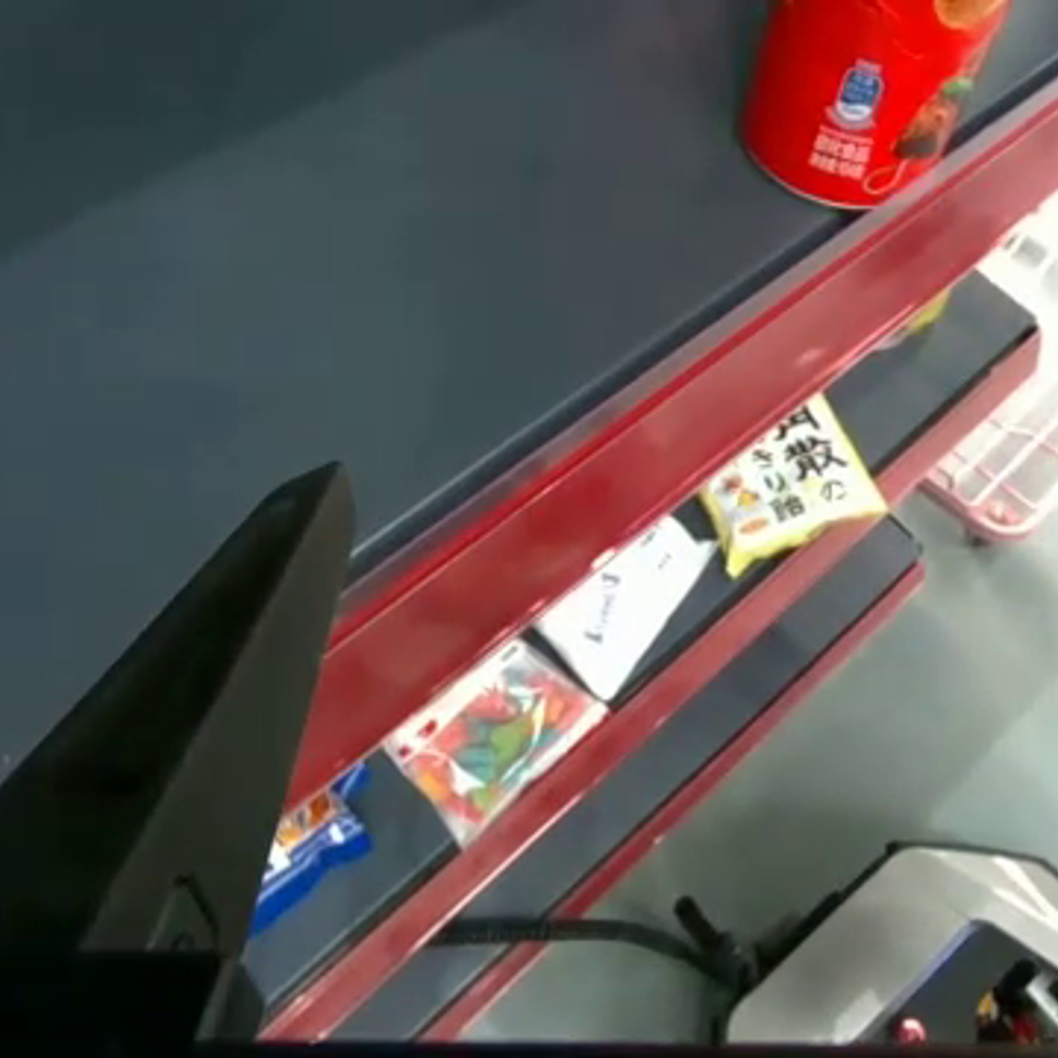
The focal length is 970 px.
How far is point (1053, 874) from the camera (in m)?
0.949
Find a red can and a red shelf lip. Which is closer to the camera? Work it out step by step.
Red can: at (868, 69), depth ≈ 25.7 cm
Red shelf lip: at (874, 618), depth ≈ 112.2 cm
Compare the depths: 25.7 < 112.2
Closer to the camera: red can
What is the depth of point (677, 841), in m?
1.096
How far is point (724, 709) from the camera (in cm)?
104.4
